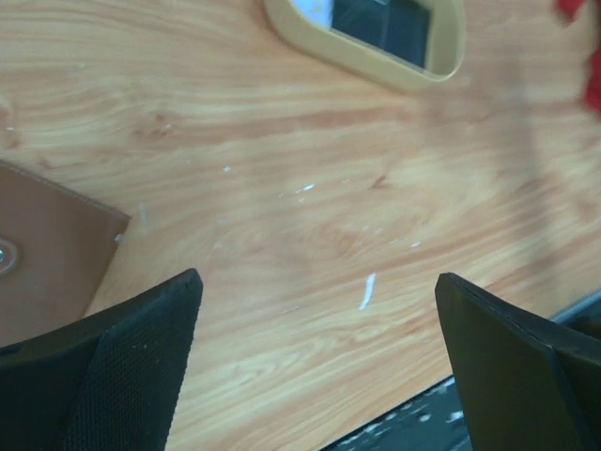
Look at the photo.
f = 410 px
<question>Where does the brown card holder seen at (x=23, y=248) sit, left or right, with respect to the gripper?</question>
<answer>left</answer>
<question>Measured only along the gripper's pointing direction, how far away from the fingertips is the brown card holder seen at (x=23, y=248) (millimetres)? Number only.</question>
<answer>56</answer>
